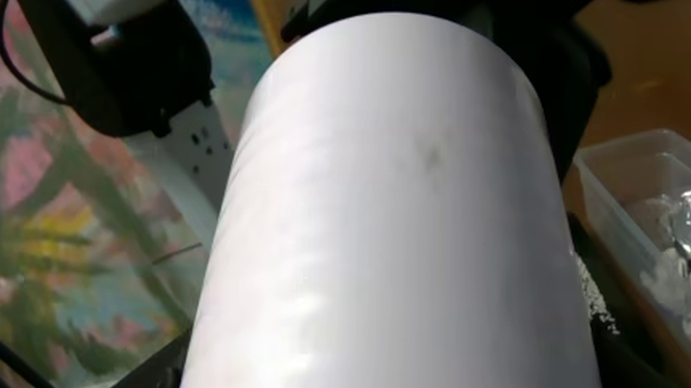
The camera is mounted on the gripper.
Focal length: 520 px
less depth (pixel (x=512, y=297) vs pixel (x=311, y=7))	pixel (x=512, y=297)
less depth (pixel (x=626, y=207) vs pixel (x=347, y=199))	pixel (x=347, y=199)
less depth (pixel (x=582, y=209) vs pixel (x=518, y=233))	pixel (x=518, y=233)
